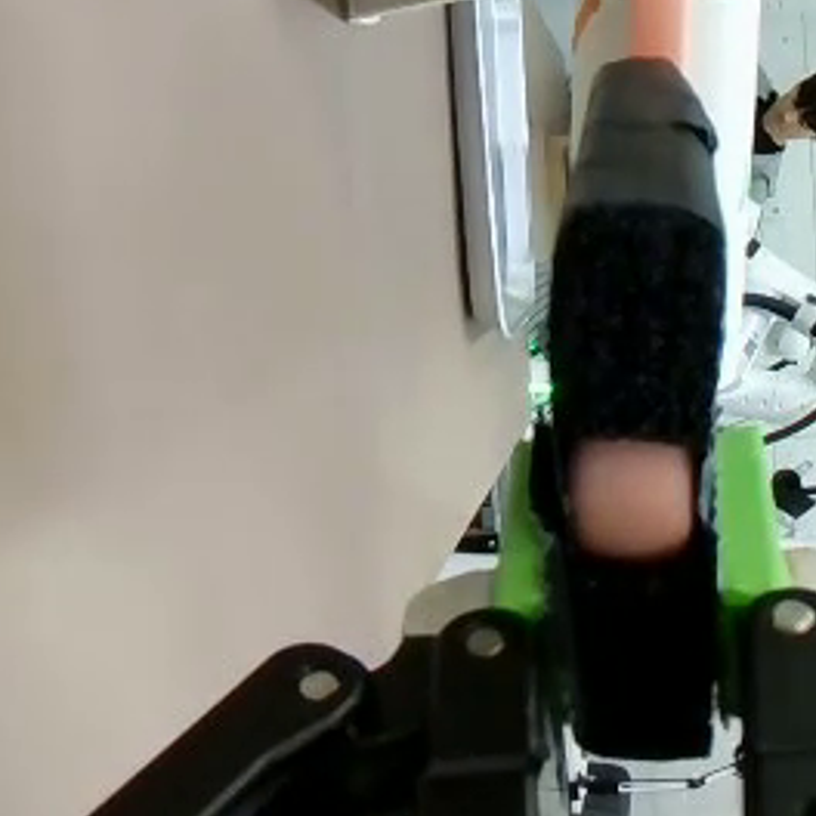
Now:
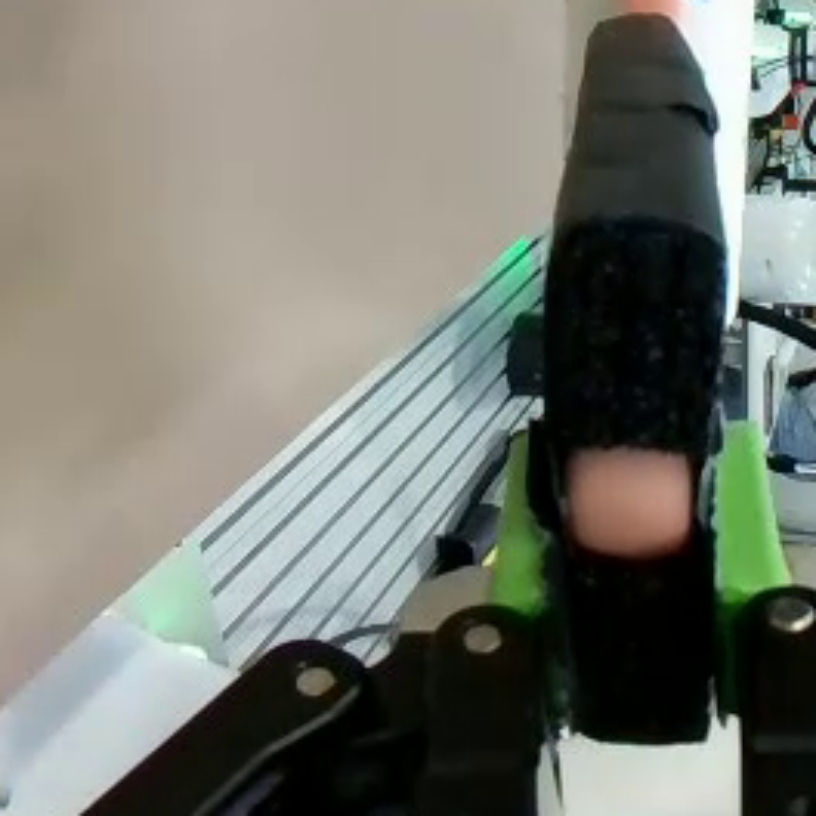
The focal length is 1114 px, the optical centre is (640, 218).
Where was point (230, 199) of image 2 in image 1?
[197, 689]
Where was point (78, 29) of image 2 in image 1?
[83, 573]
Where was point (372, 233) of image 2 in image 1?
hidden
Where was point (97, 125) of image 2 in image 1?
[103, 654]
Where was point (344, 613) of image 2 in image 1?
out of view
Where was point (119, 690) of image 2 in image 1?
out of view
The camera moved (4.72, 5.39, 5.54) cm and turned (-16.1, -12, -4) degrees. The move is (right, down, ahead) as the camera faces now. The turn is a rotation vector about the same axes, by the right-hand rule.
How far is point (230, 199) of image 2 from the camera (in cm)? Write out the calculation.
Same point in image 1: (197, 689)
Lens distortion: too large to triangulate
Estimated depth ≈ 32.9 cm
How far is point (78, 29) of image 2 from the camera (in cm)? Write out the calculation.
Same point in image 1: (83, 573)
Lens distortion: too large to triangulate
Estimated depth ≈ 25.5 cm
